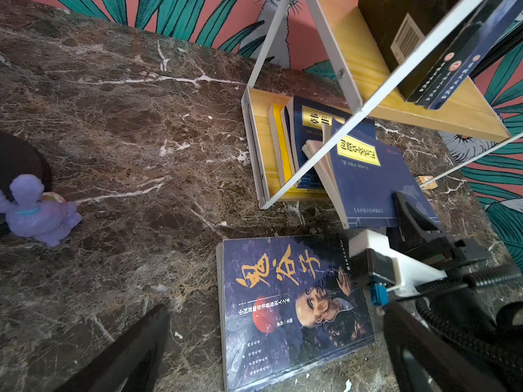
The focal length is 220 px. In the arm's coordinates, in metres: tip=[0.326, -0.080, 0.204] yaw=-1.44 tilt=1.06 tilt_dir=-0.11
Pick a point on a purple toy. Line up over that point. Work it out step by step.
Purple toy: at (44, 221)
Where the gripper would land: (204, 326)
Error right in the picture ~ -0.152 m
Error up in the picture ~ 0.071 m
Picture right, in the arm's axes = (cos(yaw), sin(yaw)) = (cos(-1.44), sin(-1.44)) = (0.130, -0.991)
Picture up, in the arm's axes = (-sin(yaw), cos(yaw)) = (0.991, 0.130)
Move = error right * picture right + error up * picture up = -0.152 * (0.130, -0.991) + 0.071 * (0.991, 0.130) = (0.051, 0.160) m
Goal = tip + move = (0.326, -0.080) + (0.051, 0.160) = (0.377, 0.080) m
Distance to move = sqrt(0.051**2 + 0.160**2) = 0.168 m
Lined up before moving (within 0.02 m)? 0.168 >= 0.02, so no
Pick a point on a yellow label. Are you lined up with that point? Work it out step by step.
Yellow label: at (354, 149)
Where the gripper would land: (204, 326)
Error right in the picture ~ 0.152 m
Error up in the picture ~ 0.194 m
Picture right, in the arm's axes = (cos(yaw), sin(yaw)) = (cos(-1.44), sin(-1.44)) = (0.130, -0.991)
Picture up, in the arm's axes = (-sin(yaw), cos(yaw)) = (0.991, 0.130)
Move = error right * picture right + error up * picture up = 0.152 * (0.130, -0.991) + 0.194 * (0.991, 0.130) = (0.212, -0.125) m
Goal = tip + move = (0.326, -0.080) + (0.212, -0.125) = (0.538, -0.205) m
Distance to move = sqrt(0.212**2 + (-0.125)**2) = 0.246 m
Lined up (within 0.02 m)? 0.246 >= 0.02, so no
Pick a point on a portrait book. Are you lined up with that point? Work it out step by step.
Portrait book: at (295, 317)
Where the gripper would land: (204, 326)
Error right in the picture ~ 0.105 m
Error up in the picture ~ 0.007 m
Picture right, in the arm's axes = (cos(yaw), sin(yaw)) = (cos(-1.44), sin(-1.44)) = (0.130, -0.991)
Picture up, in the arm's axes = (-sin(yaw), cos(yaw)) = (0.991, 0.130)
Move = error right * picture right + error up * picture up = 0.105 * (0.130, -0.991) + 0.007 * (0.991, 0.130) = (0.021, -0.103) m
Goal = tip + move = (0.326, -0.080) + (0.021, -0.103) = (0.347, -0.183) m
Distance to move = sqrt(0.021**2 + (-0.103)**2) = 0.105 m
Lined up (within 0.02 m)? 0.105 >= 0.02, so no
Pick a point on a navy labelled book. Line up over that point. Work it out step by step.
Navy labelled book: at (362, 170)
Where the gripper would land: (204, 326)
Error right in the picture ~ 0.161 m
Error up in the picture ~ 0.163 m
Picture right, in the arm's axes = (cos(yaw), sin(yaw)) = (cos(-1.44), sin(-1.44)) = (0.130, -0.991)
Picture up, in the arm's axes = (-sin(yaw), cos(yaw)) = (0.991, 0.130)
Move = error right * picture right + error up * picture up = 0.161 * (0.130, -0.991) + 0.163 * (0.991, 0.130) = (0.182, -0.138) m
Goal = tip + move = (0.326, -0.080) + (0.182, -0.138) = (0.508, -0.218) m
Distance to move = sqrt(0.182**2 + (-0.138)**2) = 0.228 m
Lined up before moving (within 0.02 m)? 0.228 >= 0.02, so no
